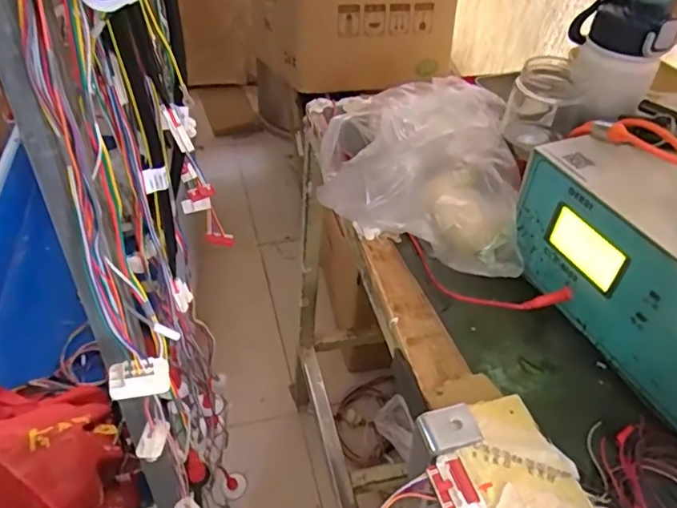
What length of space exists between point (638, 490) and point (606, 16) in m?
0.419

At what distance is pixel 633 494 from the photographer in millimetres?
369

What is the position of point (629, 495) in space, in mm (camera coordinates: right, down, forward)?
(200, 166, 368)

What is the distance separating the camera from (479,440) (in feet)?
1.251

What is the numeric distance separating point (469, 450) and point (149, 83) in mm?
345

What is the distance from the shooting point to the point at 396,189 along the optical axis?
448 millimetres

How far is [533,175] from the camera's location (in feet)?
1.558

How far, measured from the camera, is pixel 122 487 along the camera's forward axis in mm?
965

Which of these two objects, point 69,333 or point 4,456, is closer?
point 4,456

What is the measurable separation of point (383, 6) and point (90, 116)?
1.158 metres

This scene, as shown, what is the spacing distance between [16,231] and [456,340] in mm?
1422

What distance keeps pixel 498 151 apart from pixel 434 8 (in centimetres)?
98.2

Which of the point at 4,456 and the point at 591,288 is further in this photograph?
the point at 4,456

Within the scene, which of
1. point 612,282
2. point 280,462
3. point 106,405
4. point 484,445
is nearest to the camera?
point 484,445

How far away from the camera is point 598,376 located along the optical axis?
0.446 meters

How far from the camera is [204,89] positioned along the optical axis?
8.292 feet

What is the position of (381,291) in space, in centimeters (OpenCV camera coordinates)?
(4.2, 3.6, 51.7)

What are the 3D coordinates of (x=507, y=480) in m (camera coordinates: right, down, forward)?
(0.114, 0.152, 0.360)

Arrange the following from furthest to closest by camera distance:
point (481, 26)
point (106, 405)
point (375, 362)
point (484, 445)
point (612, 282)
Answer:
point (481, 26) > point (375, 362) > point (106, 405) > point (612, 282) > point (484, 445)

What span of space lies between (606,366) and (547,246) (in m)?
0.113

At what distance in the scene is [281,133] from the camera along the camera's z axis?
209.3cm

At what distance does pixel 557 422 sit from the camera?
0.419m
